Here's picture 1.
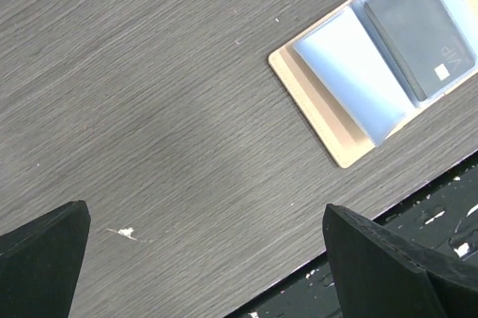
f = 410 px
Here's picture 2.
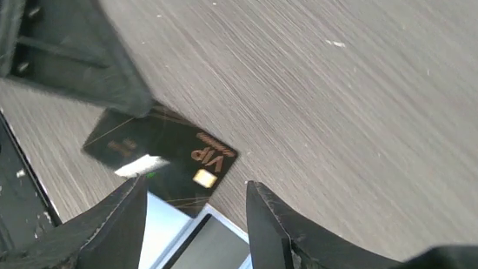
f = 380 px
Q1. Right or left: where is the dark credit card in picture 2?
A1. Left.

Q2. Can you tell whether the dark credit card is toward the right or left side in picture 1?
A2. Right.

